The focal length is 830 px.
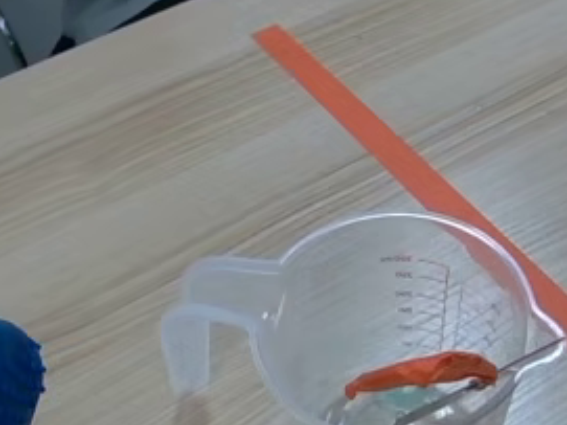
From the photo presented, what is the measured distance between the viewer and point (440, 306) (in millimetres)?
306

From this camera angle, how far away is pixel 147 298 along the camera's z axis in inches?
15.72

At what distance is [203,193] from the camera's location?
1.460ft

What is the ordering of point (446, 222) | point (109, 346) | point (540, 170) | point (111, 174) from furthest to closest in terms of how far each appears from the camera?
point (111, 174) → point (540, 170) → point (109, 346) → point (446, 222)

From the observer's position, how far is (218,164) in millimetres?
459

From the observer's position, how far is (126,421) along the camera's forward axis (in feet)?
1.154

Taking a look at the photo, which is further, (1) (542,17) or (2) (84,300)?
(1) (542,17)

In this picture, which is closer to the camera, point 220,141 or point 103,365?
point 103,365

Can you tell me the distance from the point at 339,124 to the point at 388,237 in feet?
0.592

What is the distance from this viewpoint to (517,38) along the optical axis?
503 mm

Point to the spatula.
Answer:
(421, 371)

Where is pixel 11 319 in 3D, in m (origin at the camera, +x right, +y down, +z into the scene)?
(-0.133, 0.053, 0.401)

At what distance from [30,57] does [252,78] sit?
0.613 meters

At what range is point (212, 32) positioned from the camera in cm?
54.7

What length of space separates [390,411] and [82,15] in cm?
67.6

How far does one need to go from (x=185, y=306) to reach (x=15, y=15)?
2.701 feet

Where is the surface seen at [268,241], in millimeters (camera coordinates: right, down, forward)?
(-7, 15, 415)

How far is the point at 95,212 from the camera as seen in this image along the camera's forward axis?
1.463 feet
